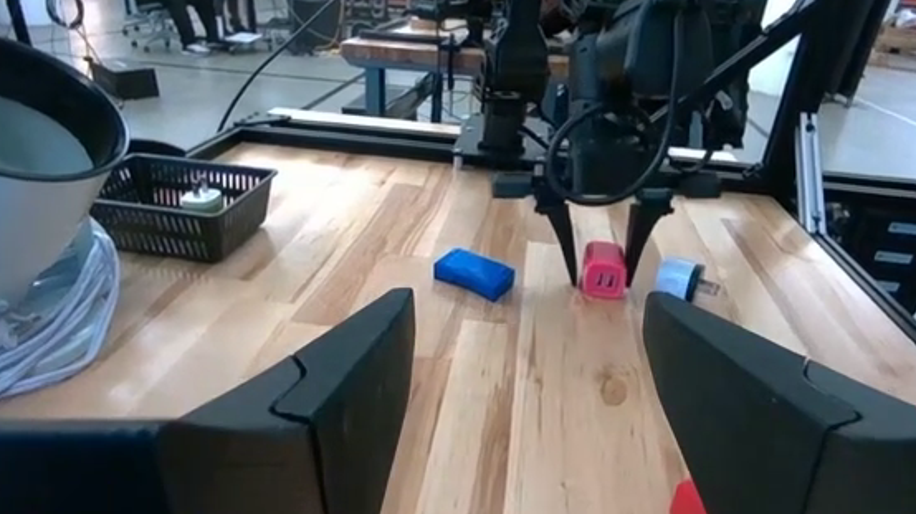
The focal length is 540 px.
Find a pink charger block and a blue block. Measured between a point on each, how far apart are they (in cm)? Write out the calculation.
Pink charger block: pixel (604, 275), depth ≈ 44.3 cm
Blue block: pixel (468, 270), depth ≈ 44.7 cm
Gap in the image plane ≈ 11.2 cm
Depth gap = 44.7 - 44.3 = 0.4 cm
Distance = sqrt(gap in the image plane^2 + depth gap^2) = sqrt(11.2^2 + 0.4^2) = 11.2 cm
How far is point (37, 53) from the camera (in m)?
0.31
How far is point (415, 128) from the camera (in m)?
0.81
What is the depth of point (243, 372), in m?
0.34
